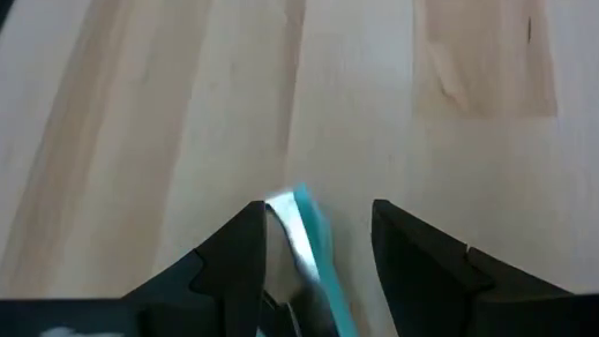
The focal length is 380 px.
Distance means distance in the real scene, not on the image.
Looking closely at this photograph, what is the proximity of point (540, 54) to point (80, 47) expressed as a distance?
21.1 cm

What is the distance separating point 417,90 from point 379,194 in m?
0.04

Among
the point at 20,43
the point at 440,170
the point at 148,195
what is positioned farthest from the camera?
the point at 20,43

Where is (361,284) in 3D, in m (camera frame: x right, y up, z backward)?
(0.019, -0.036, -0.119)

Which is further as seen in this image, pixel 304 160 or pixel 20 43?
pixel 20 43

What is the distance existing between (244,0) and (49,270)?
14.5 centimetres

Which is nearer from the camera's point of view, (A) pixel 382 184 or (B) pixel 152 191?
(A) pixel 382 184

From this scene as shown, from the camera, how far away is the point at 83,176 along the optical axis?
0.538 feet

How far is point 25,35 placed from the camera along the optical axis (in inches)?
8.31

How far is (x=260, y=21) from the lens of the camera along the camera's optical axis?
0.546ft

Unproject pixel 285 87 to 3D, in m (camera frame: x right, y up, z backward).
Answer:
(-0.006, 0.033, -0.151)

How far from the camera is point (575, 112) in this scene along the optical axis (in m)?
0.12

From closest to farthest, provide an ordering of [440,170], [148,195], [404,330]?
[404,330], [440,170], [148,195]

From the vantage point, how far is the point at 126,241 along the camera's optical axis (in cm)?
14.7

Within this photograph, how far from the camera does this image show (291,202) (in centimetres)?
11.1

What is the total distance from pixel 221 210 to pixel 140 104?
0.07 m

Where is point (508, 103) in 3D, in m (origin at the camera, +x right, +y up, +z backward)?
(0.069, 0.022, -0.125)

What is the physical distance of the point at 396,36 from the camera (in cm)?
14.5

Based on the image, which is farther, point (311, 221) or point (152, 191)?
point (152, 191)

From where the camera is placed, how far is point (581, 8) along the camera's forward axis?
5.08 inches

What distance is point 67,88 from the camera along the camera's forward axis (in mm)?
186

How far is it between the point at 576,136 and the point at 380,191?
0.06 meters

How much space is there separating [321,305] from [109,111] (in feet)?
0.44
